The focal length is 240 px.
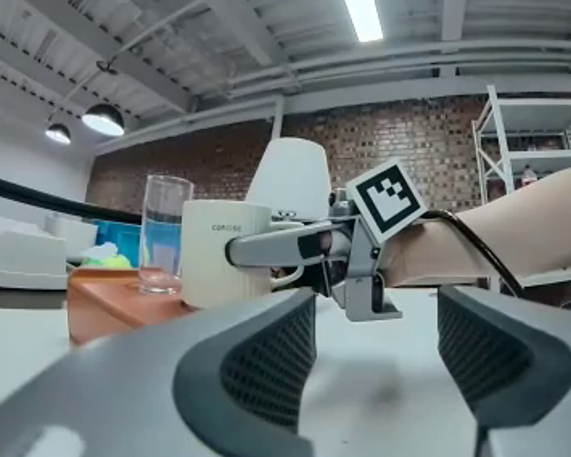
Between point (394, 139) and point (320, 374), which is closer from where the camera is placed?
point (320, 374)

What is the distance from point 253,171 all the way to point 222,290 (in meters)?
2.866

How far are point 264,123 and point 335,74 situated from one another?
44.51 inches

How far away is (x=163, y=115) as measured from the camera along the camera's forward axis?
421.0cm

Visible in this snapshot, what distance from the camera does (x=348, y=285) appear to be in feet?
0.771

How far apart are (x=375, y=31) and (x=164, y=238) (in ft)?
6.291

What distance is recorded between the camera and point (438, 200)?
1.918 metres

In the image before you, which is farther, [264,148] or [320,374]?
[264,148]

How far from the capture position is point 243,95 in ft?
10.202

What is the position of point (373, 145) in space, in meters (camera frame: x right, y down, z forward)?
(0.868, -0.832, 2.253)

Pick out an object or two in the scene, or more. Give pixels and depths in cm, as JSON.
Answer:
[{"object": "mug", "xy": [221, 248], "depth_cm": 22.1}]

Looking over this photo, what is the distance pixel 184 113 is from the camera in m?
3.724

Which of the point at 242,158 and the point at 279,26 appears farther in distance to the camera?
the point at 242,158

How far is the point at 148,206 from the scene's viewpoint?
11.58 inches

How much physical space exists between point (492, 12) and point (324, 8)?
1.697 m

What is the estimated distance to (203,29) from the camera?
2.236 m

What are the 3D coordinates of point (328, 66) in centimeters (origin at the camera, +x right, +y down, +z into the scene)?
(37.9, -176.6, 229.1)

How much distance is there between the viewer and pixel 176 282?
0.303 meters
